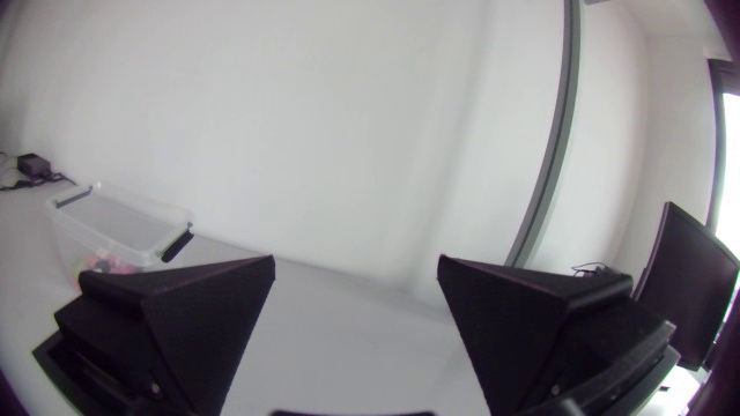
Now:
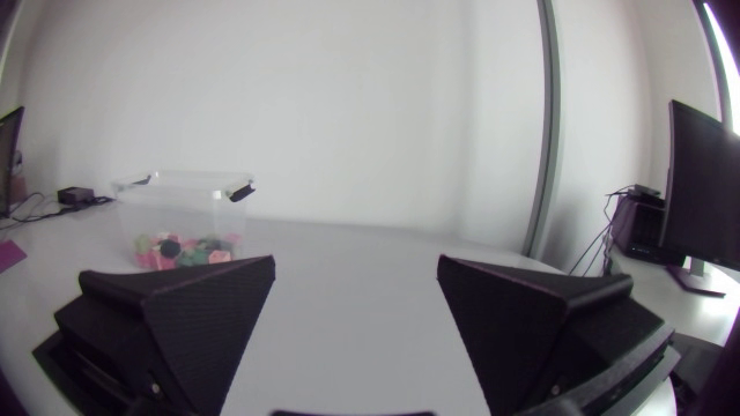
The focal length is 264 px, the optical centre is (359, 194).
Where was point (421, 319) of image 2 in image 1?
[352, 407]
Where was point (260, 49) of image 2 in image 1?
[237, 46]
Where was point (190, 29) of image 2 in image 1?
[169, 7]
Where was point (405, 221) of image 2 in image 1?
[358, 266]
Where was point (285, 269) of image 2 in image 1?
hidden
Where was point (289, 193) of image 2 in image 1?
[240, 217]
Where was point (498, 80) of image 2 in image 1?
[493, 133]
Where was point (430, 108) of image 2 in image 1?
[411, 152]
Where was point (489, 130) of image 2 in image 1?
[470, 185]
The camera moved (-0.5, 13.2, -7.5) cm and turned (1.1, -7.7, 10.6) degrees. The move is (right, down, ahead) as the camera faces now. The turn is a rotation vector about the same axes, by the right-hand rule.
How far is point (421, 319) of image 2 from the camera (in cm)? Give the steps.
In image 1: (352, 407)
Lens distortion: too large to triangulate
Estimated depth: about 37.2 cm
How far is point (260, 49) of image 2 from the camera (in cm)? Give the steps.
In image 1: (237, 46)
Lens distortion: too large to triangulate
Estimated depth: about 69.4 cm
